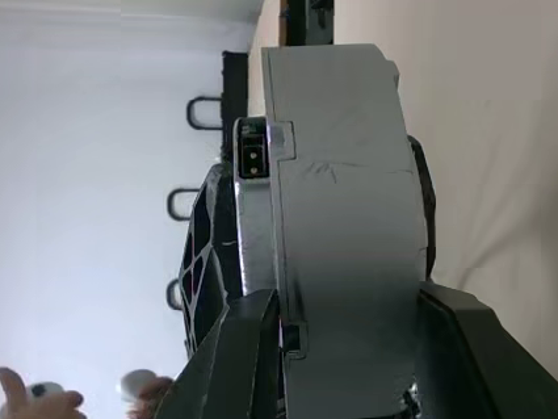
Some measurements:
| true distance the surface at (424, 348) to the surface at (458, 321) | 1.4 centimetres |
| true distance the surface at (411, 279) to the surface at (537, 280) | 15.7 centimetres |
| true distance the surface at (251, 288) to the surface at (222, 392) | 3.4 centimetres |
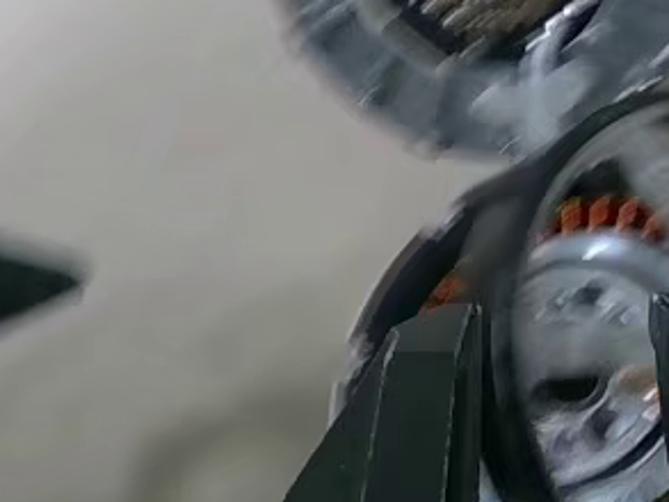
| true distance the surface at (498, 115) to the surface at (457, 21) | 1.9 centimetres |
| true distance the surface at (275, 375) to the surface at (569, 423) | 12.0 centimetres |
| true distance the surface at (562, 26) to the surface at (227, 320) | 12.9 centimetres |
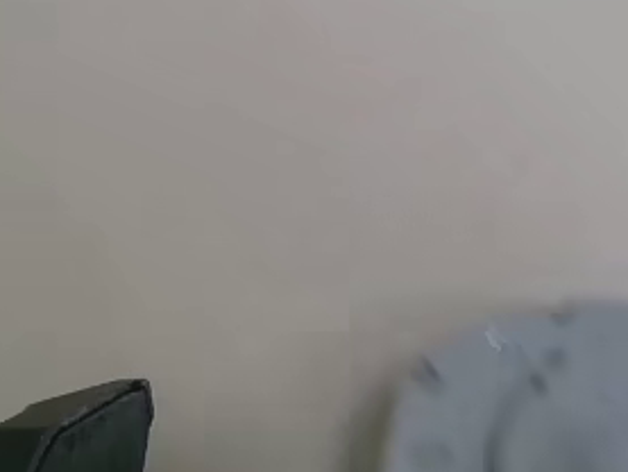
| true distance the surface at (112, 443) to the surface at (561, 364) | 10.7 centimetres |
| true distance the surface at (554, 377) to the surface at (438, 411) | 2.4 centimetres |
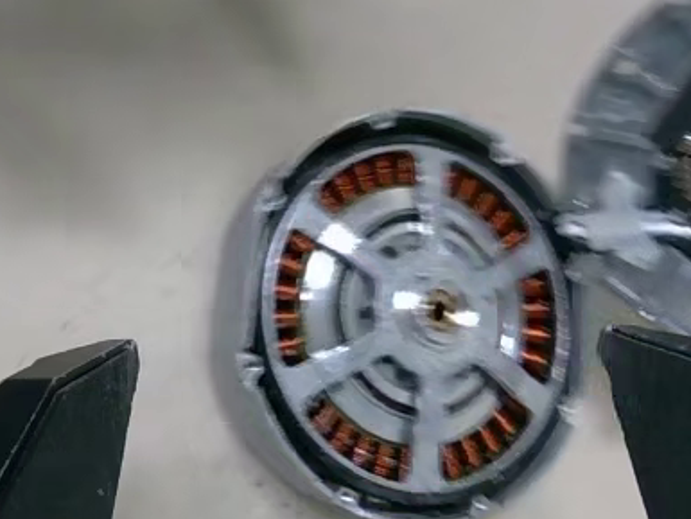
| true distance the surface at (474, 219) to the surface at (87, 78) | 9.5 centimetres |
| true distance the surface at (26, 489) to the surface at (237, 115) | 12.2 centimetres |
